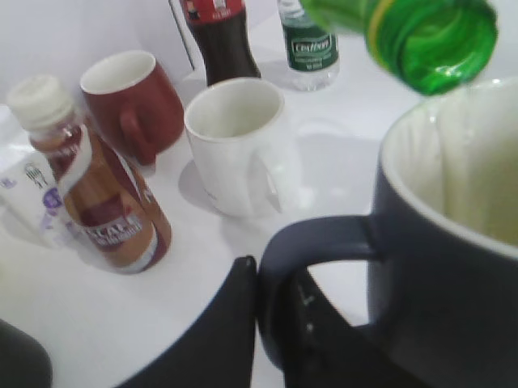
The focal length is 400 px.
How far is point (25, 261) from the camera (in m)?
0.358
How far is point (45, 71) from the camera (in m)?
0.416
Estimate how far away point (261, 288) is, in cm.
9.8
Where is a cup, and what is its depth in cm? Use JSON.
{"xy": [132, 99], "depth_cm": 38.6}
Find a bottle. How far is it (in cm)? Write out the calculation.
Location: (108, 200)
Opposite edges: (21, 83), (155, 262)
Span in pixels = sqrt((155 - 21)^2 + (262 - 83)^2) = 224 px
True span: about 15.8 cm
Distance from the camera = focal length * true span / span in pixels = 400 * 15.8 / 224 = 28.2 cm
